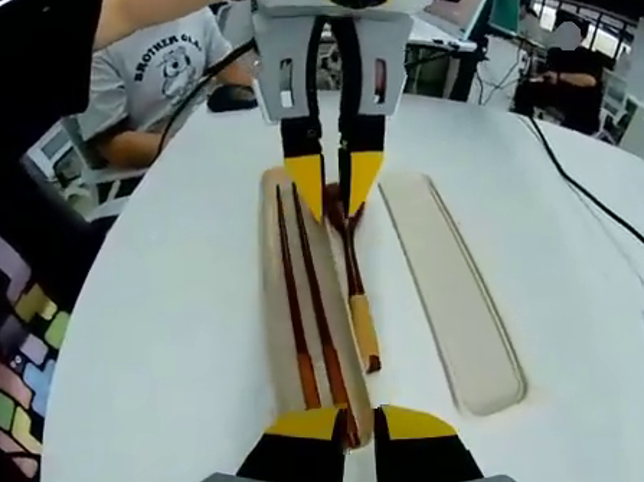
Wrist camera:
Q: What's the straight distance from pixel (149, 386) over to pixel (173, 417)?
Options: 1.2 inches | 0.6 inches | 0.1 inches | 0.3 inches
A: 1.2 inches
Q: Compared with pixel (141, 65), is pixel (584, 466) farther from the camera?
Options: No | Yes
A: No
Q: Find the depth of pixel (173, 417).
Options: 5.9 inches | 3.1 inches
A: 5.9 inches
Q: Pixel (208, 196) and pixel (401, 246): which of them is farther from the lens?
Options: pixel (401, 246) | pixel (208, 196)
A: pixel (208, 196)
